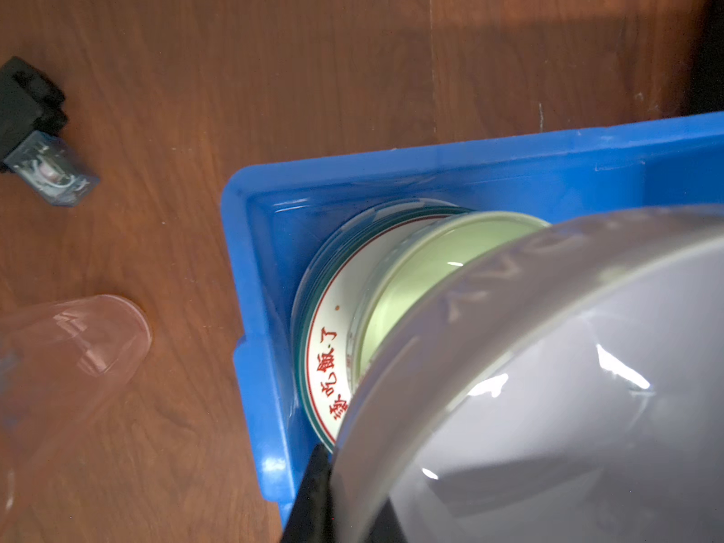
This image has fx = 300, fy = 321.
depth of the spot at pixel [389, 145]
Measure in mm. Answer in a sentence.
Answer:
Looking through the camera, the spot at pixel [389, 145] is about 253mm away.
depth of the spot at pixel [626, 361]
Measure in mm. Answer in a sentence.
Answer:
Looking through the camera, the spot at pixel [626, 361] is about 105mm away.
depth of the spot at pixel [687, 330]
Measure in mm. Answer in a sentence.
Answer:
Looking through the camera, the spot at pixel [687, 330] is about 96mm away.
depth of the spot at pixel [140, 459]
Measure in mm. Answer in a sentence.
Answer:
Looking through the camera, the spot at pixel [140, 459] is about 240mm away.
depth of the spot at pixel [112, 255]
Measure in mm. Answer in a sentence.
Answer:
Looking through the camera, the spot at pixel [112, 255] is about 216mm away.
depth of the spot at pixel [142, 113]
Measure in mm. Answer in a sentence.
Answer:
Looking through the camera, the spot at pixel [142, 113] is about 209mm away.
